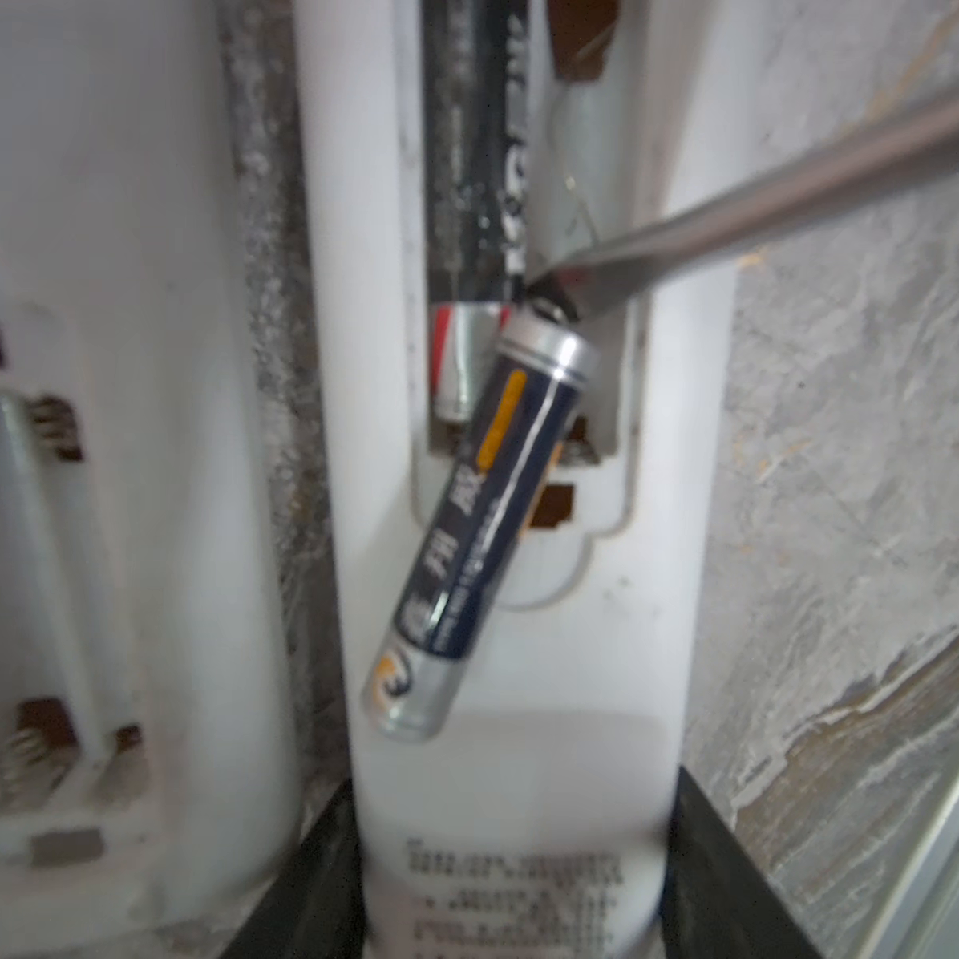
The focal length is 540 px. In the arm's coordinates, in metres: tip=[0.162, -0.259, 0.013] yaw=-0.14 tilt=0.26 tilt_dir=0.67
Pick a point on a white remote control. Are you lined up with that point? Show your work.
White remote control: pixel (523, 788)
Going straight down, the gripper lands at: (504, 806)
Offset right in the image ≈ -0.001 m
Offset up in the image ≈ 0.020 m
Image right, in the arm's axes = (cos(yaw), sin(yaw)) = (cos(-0.14), sin(-0.14)) = (0.990, -0.140)
Image up, in the arm's axes = (-sin(yaw), cos(yaw)) = (0.140, 0.990)
Move = offset right × image right + offset up × image up = -0.001 × (0.990, -0.140) + 0.020 × (0.140, 0.990) = (0.002, 0.020) m
New position = tip + move = (0.162, -0.259) + (0.002, 0.020) = (0.164, -0.239) m
Length of the move = √(0.002² + 0.020²) = 0.02010 m
Lined up (within 0.02 m)? 0.02010 ≥ 0.02, so no
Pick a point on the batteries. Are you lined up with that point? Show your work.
Batteries: pixel (479, 532)
Going straight down, the gripper lands at: (504, 806)
Offset right in the image ≈ -0.007 m
Offset up in the image ≈ 0.055 m
Image right, in the arm's axes = (cos(yaw), sin(yaw)) = (cos(-0.14), sin(-0.14)) = (0.990, -0.140)
Image up, in the arm's axes = (-sin(yaw), cos(yaw)) = (0.140, 0.990)
Move = offset right × image right + offset up × image up = -0.007 × (0.990, -0.140) + 0.055 × (0.140, 0.990) = (0.001, 0.055) m
New position = tip + move = (0.162, -0.259) + (0.001, 0.055) = (0.163, -0.204) m
Length of the move = √(0.001² + 0.055²) = 0.055 m
Lined up (within 0.02 m)? 0.055 ≥ 0.02, so no
